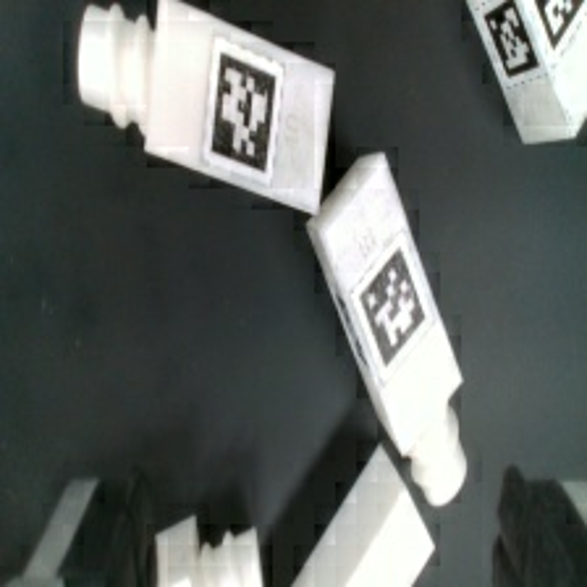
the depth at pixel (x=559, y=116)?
17.1 cm.
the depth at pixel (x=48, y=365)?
17.1 cm.
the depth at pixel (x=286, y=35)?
17.7 cm.
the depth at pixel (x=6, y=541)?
17.4 cm.
